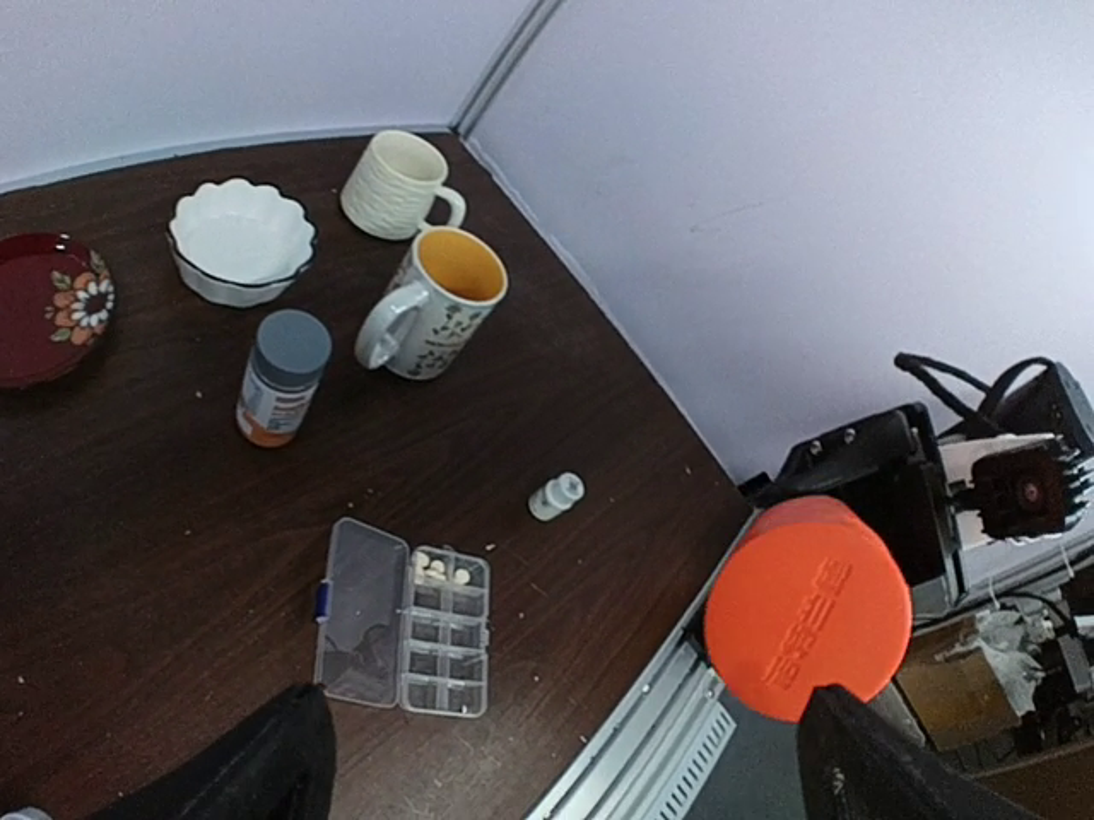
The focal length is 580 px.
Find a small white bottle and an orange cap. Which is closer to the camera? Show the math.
Small white bottle: at (564, 491), depth ~ 49.8 cm
Orange cap: at (811, 602), depth ~ 12.3 cm
Compare the depths: 12.3 < 49.8
Closer to the camera: orange cap
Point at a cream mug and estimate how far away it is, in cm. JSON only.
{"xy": [397, 180], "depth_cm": 52.7}
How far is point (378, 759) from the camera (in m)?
0.339
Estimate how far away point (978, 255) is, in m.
0.516
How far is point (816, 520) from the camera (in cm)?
12.4
